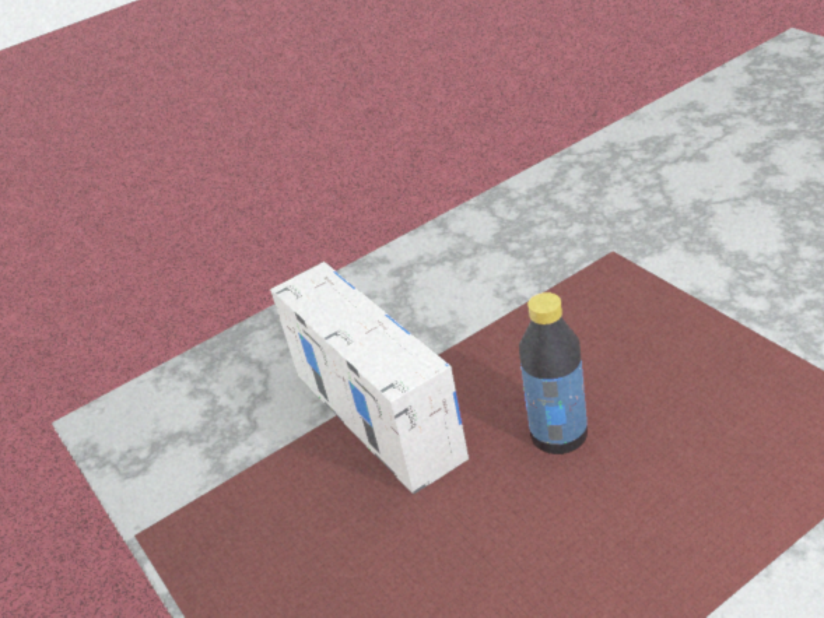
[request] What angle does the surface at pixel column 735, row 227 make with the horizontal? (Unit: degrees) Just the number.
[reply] 0
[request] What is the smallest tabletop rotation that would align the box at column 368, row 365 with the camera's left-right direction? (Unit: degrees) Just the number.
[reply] 56
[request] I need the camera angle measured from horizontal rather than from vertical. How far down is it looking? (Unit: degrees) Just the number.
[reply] 38
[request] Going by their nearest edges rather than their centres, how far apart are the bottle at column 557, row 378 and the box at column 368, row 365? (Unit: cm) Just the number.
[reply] 6.7
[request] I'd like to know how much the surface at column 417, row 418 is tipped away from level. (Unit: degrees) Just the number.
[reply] 90
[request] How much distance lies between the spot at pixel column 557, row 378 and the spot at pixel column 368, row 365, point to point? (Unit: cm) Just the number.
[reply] 18.0
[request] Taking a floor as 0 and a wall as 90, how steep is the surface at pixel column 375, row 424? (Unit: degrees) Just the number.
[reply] 90
